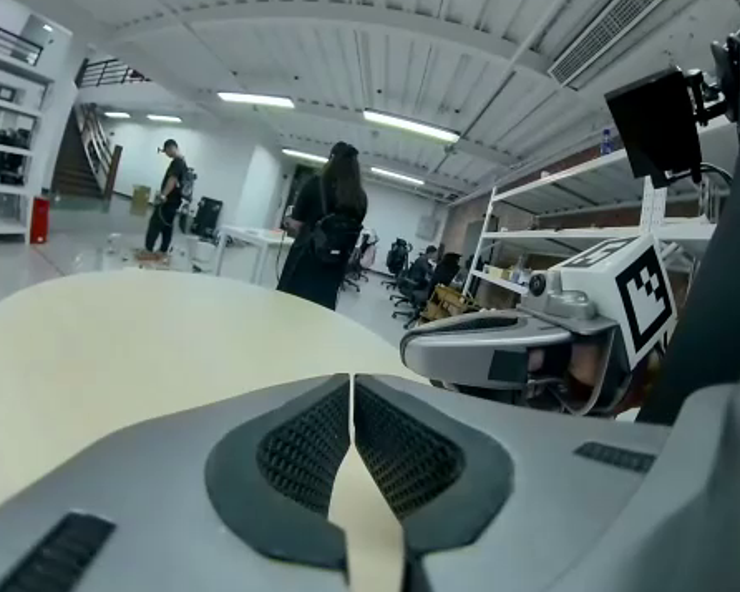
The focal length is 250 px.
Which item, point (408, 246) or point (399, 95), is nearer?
point (399, 95)

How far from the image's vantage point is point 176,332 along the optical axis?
477 mm

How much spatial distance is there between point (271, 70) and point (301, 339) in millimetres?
3769

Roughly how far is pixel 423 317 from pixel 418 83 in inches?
112.89

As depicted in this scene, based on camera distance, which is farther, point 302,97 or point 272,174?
point 272,174

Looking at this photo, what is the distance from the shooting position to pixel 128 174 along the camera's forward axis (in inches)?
150.81

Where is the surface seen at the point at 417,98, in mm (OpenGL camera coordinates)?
(656, 2487, -2580)

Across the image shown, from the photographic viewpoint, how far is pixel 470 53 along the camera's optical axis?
54.14 inches

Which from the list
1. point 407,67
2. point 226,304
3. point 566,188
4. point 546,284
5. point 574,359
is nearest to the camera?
point 574,359

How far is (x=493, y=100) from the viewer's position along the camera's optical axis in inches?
86.56

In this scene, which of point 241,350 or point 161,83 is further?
point 161,83

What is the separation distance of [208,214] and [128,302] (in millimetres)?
5039

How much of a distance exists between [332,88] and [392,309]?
3556mm

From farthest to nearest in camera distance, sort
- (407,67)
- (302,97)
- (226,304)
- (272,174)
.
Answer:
1. (272,174)
2. (302,97)
3. (407,67)
4. (226,304)

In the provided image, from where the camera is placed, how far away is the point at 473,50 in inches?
52.33

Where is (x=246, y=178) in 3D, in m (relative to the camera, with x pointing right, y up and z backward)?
(-2.426, 2.260, -4.196)

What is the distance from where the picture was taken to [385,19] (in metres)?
1.260

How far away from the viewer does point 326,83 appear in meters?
2.623

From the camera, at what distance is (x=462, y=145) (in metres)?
3.374

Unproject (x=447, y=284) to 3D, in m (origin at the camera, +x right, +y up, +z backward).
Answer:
(1.103, 0.149, -3.540)

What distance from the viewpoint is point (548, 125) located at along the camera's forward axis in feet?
7.431

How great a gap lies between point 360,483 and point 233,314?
1.807 feet

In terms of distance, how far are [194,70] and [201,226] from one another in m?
3.018
